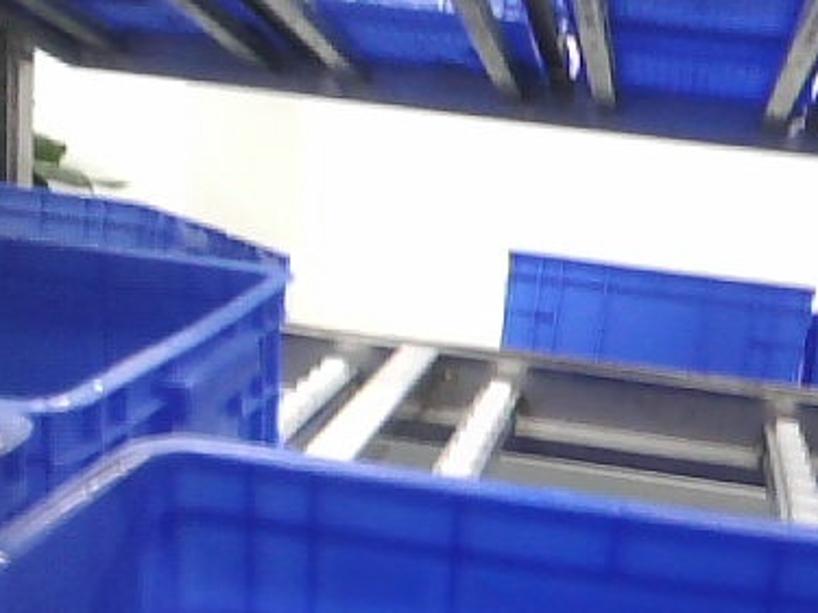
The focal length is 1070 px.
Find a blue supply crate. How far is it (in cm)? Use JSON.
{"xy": [609, 313], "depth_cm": 154.8}
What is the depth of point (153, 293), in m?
0.789
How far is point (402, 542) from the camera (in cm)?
47.2
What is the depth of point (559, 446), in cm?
113.4
